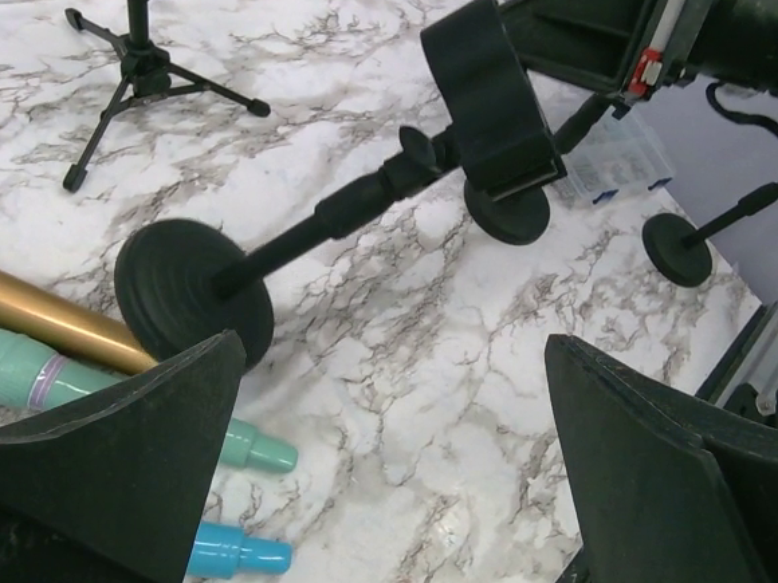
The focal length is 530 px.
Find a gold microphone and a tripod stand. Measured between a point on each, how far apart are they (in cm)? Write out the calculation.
Gold microphone: pixel (20, 307), depth ≈ 33.8 cm
Tripod stand: pixel (149, 69), depth ≈ 43.5 cm
Offset in the image plane ≈ 19.8 cm
Depth offset = 43.5 − 33.8 = 9.7 cm
Straight-line distance = √(offset in the image plane² + depth offset²) = √(19.8² + 9.7²) = 22.0 cm
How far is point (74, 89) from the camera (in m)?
0.464
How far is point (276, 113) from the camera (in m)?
0.543
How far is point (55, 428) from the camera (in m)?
0.082
